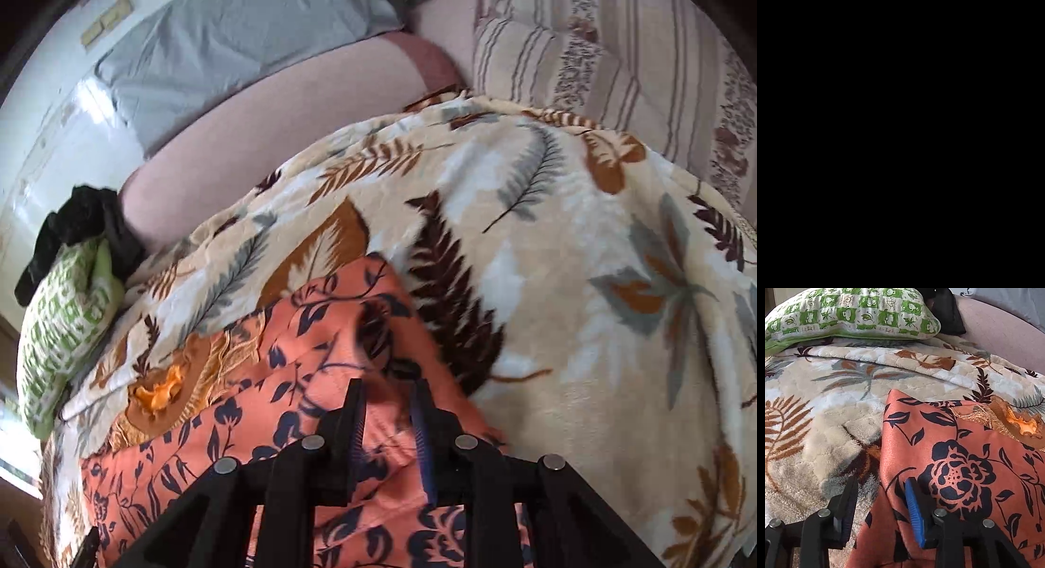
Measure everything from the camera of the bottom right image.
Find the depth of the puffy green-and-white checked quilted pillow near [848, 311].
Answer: Approximately 28.8 cm.
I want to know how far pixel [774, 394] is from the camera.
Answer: 22.0 cm, roughly.
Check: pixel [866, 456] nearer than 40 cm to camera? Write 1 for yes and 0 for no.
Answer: 1
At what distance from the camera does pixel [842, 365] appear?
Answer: Estimated at 29.4 cm.
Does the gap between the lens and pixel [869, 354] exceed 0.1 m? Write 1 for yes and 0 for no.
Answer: 1
